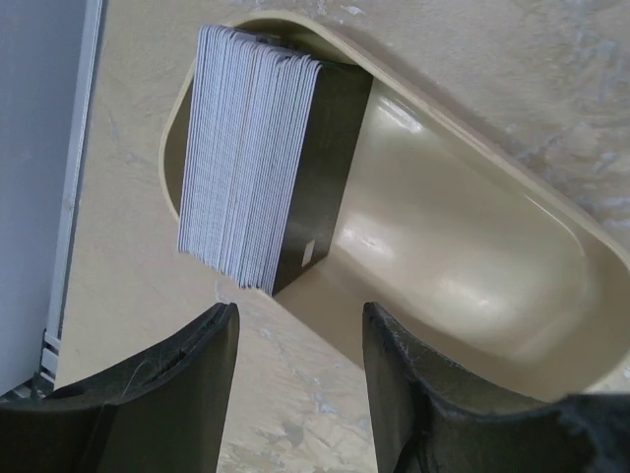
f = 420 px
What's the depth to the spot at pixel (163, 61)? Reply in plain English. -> That's 21.1cm.
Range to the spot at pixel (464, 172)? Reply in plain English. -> That's 17.7cm.
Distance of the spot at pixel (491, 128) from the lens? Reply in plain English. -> That's 16.9cm.
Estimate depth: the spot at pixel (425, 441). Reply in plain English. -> It's roughly 6.3cm from the lens.
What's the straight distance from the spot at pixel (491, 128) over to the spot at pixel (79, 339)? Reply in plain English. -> It's about 30.6cm.
